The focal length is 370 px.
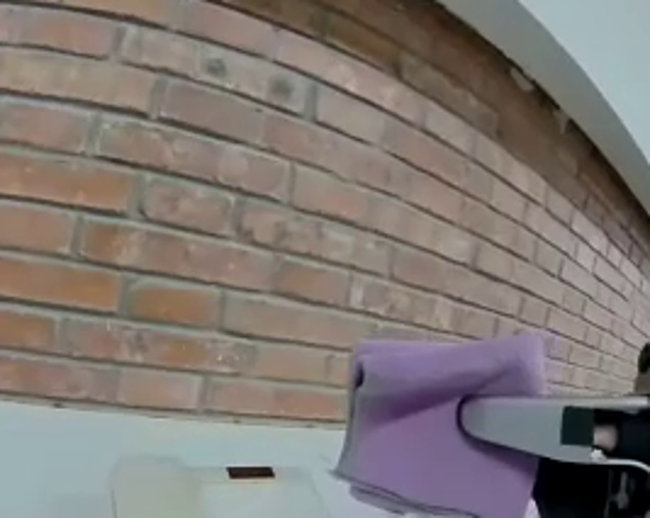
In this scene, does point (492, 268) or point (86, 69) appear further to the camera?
point (492, 268)

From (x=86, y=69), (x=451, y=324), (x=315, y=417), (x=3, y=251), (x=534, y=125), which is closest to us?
(x=3, y=251)

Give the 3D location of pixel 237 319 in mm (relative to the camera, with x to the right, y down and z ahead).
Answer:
(-112, 77, 462)

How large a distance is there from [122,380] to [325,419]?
12.37 inches

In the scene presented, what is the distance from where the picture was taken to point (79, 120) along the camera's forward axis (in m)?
0.36

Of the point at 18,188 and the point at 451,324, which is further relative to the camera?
the point at 451,324

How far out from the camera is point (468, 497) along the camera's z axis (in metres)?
0.20

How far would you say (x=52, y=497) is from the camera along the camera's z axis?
0.679 feet

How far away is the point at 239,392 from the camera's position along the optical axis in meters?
0.47

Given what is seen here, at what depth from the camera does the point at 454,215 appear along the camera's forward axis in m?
0.64

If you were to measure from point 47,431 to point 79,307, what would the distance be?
0.15 m

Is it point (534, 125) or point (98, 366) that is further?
point (534, 125)

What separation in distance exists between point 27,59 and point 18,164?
12.5 cm

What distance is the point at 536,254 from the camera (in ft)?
2.53

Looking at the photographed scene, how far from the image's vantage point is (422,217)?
23.71 inches

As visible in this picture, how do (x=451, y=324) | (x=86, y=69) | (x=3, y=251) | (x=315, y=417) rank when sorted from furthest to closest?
(x=451, y=324) > (x=315, y=417) > (x=86, y=69) > (x=3, y=251)

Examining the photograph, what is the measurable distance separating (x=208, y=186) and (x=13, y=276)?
0.25 m

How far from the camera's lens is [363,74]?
21.07 inches

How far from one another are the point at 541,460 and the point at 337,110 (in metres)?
0.47

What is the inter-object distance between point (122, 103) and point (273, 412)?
0.45 m

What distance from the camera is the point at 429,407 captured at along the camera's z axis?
8.58 inches

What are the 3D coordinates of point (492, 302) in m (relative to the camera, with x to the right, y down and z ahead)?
(0.327, 0.074, 0.710)

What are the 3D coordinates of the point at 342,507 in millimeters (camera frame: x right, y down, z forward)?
(29, 263, 341)
